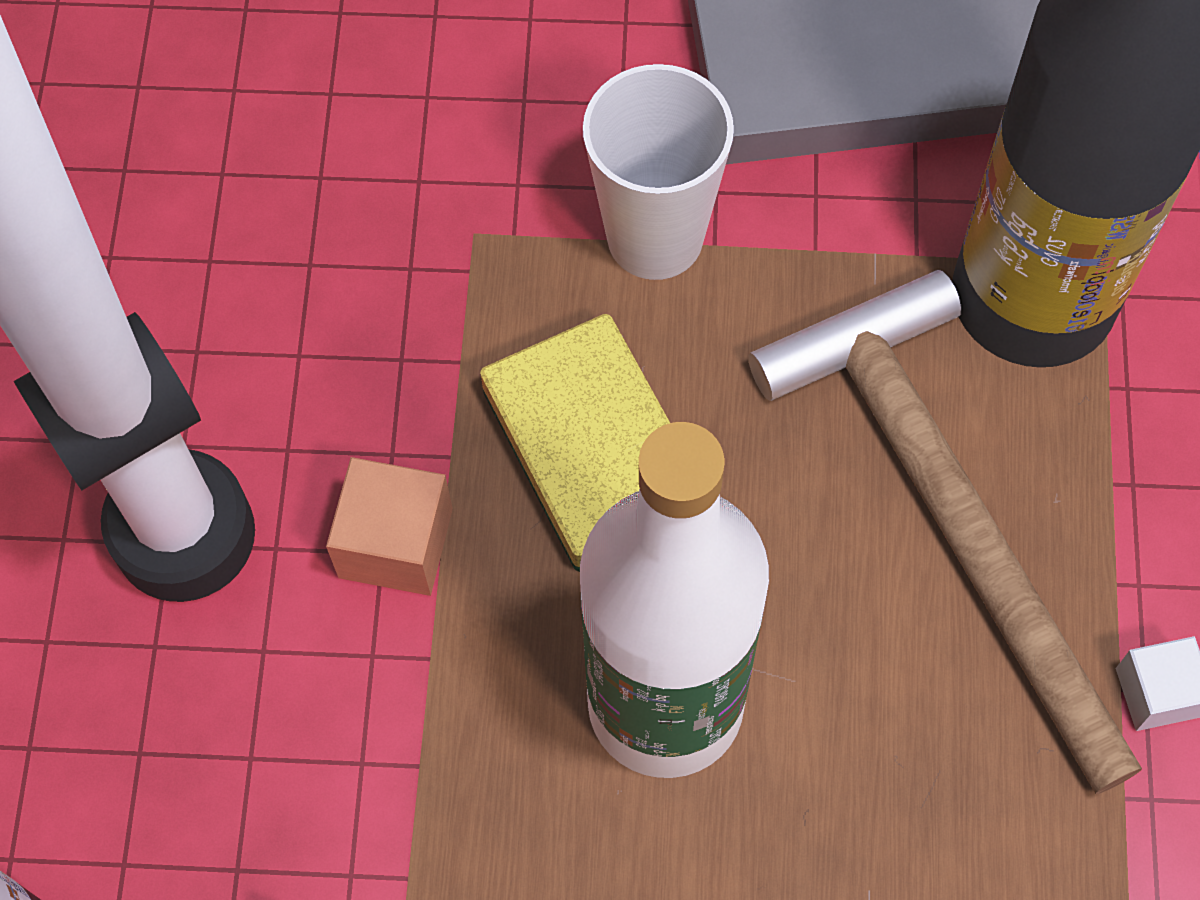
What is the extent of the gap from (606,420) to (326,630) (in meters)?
0.174

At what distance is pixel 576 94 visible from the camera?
111.8 cm

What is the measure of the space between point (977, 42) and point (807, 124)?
10.7cm

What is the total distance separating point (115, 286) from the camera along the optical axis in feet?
3.525

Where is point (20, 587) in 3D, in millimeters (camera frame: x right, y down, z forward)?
(-290, 69, 1008)

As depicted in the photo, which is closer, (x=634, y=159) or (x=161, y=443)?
(x=161, y=443)

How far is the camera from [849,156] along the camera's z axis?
43.32 inches

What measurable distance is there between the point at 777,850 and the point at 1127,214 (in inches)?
13.20

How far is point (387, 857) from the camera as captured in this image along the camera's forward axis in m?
0.952

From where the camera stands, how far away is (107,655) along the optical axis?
3.259ft

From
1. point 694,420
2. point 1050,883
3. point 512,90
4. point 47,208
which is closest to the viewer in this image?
point 47,208

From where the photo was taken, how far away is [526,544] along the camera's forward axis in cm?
101.3

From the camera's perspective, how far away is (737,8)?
1104mm

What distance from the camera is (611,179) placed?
0.971 meters

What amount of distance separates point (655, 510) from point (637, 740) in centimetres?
22.7

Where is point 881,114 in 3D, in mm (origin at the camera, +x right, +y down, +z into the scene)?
(150, -179, 1076)

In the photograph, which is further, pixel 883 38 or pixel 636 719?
pixel 883 38
